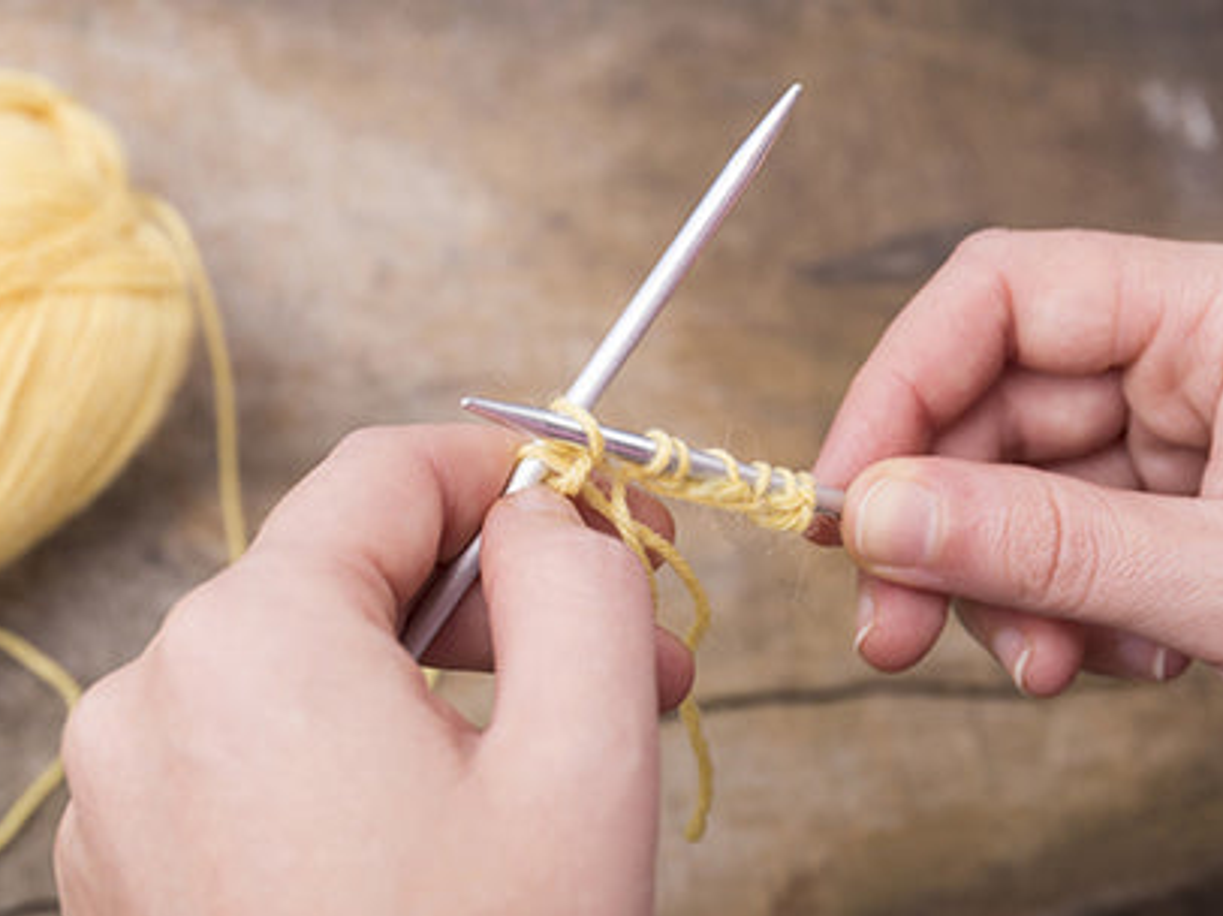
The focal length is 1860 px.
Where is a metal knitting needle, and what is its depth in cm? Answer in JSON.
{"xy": [613, 351], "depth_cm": 28.6}
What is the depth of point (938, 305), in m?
0.328
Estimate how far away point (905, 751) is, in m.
0.383
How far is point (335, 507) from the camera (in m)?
0.255
